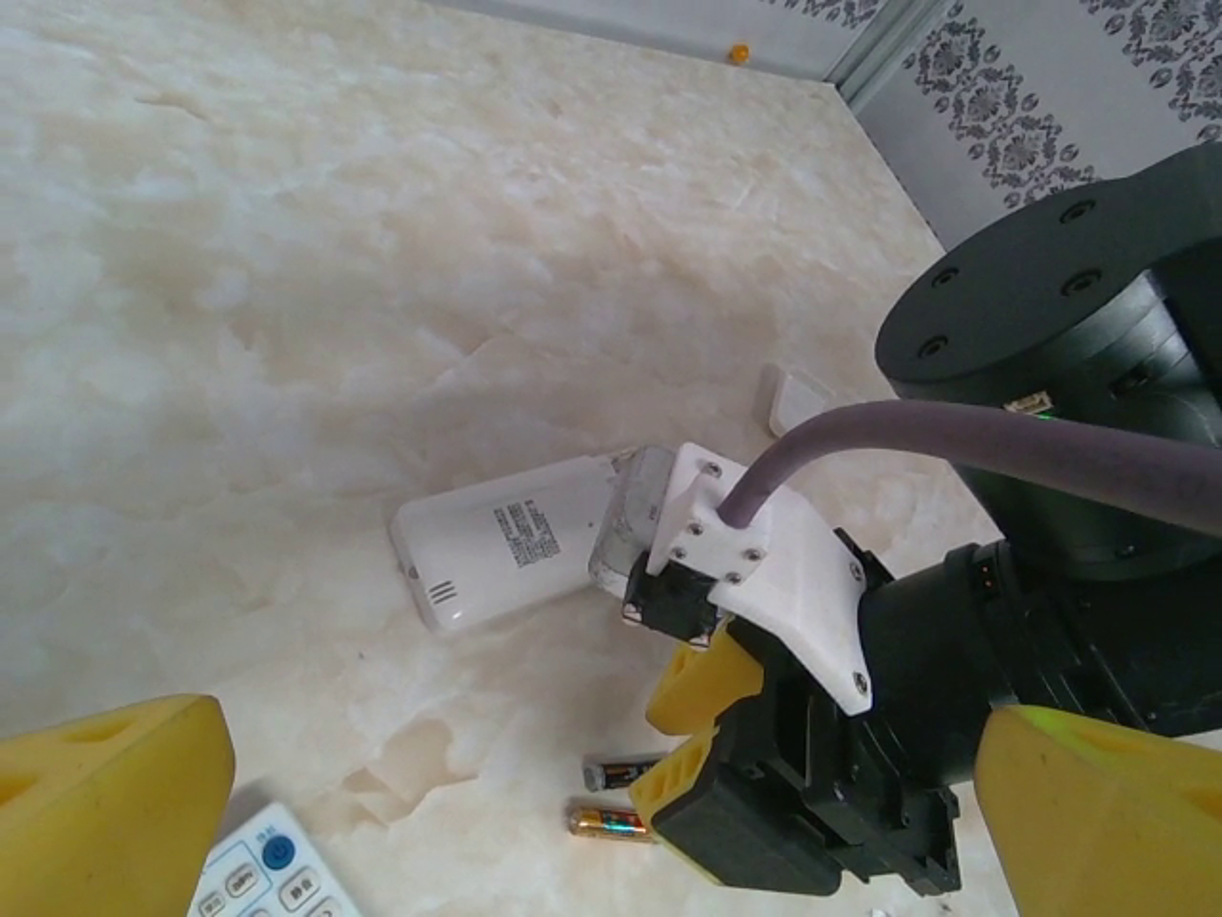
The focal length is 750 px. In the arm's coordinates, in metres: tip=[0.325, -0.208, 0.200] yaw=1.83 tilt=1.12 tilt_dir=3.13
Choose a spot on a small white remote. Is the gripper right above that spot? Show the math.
Small white remote: pixel (264, 870)
Spot straight below the gripper: (321, 868)
Error right in the picture ≈ -0.016 m
Error up in the picture ≈ -0.002 m
Picture right, in the arm's axes = (cos(yaw), sin(yaw)) = (cos(1.83), sin(1.83)) = (-0.256, 0.967)
Picture up, in the arm's axes = (-sin(yaw), cos(yaw)) = (-0.967, -0.256)
Move = error right * picture right + error up * picture up = -0.016 * (-0.256, 0.967) + (-0.002) * (-0.967, -0.256) = (0.006, -0.015) m
New position = tip + move = (0.325, -0.208) + (0.006, -0.015) = (0.331, -0.223) m
Distance to move = sqrt(0.006^2 + (-0.015)^2) = 0.016 m
Lined up (within 0.02 m)? 0.016 < 0.02, so yes
